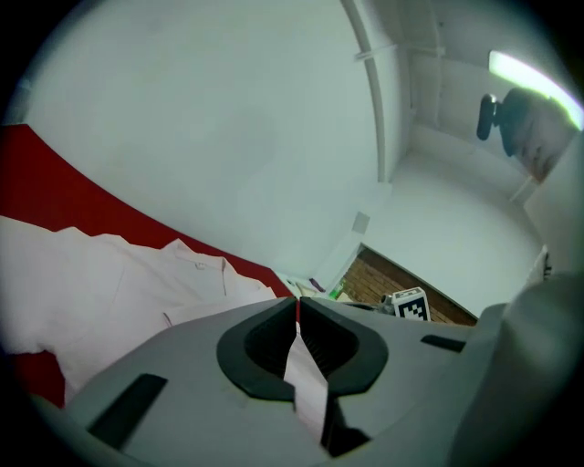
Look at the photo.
| estimated depth of the point at (354, 202) (mm) | 1221 |
| direct distance the point at (339, 215)–the point at (357, 276) (mm) | 781 |
| Distance (the point at (248, 252), the point at (219, 304)) (mm) | 397 |
| the point at (357, 276) depth from viewpoint (mm) | 1439 |
